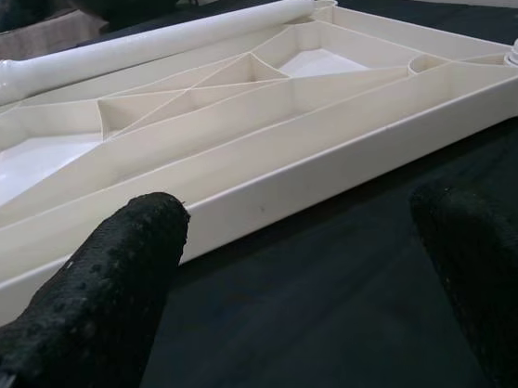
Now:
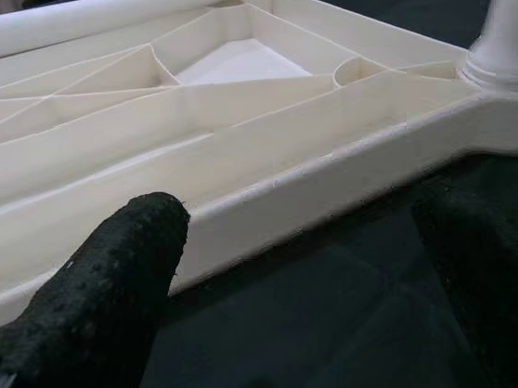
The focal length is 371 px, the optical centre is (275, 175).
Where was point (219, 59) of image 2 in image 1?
[300, 64]
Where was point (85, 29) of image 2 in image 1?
[194, 42]
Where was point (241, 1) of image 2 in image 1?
[312, 19]
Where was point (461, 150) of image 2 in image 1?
[512, 116]
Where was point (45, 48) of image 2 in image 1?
[164, 58]
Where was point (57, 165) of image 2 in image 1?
[206, 133]
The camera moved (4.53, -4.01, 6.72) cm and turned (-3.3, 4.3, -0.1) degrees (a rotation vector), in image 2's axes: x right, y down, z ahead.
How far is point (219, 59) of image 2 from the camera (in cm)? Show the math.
Match in image 1: (300, 64)
Lens distortion: small
Corrected for the turn = (300, 64) rotated by (3.3, -4.3, 0.1) degrees = (273, 41)
Parallax in x = 273 - 219 = 54 px
Pixels from centre = 273 - 275 = -2 px
Depth = (focal length · move right - pixels from centre · move ahead) / parallax = (371 · 4.53 - (-2) · 6.72) / 54 = (1680.63 - (-13.44)) / 54 = 1694.07 / 54 = 31.4 cm
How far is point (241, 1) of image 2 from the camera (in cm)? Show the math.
Match in image 1: (312, 19)
Lens distortion: small
Corrected for the turn = (312, 19) rotated by (3.3, -4.3, 0.1) degrees = (285, -6)
Parallax in x = 285 - 241 = 44 px
Pixels from centre = 285 - 275 = 10 px
Depth = (focal length · move right - pixels from centre · move ahead) / parallax = (371 · 4.53 - 10 · 6.72) / 44 = (1680.63 - 67.2) / 44 = 1613.43 / 44 = 36.7 cm
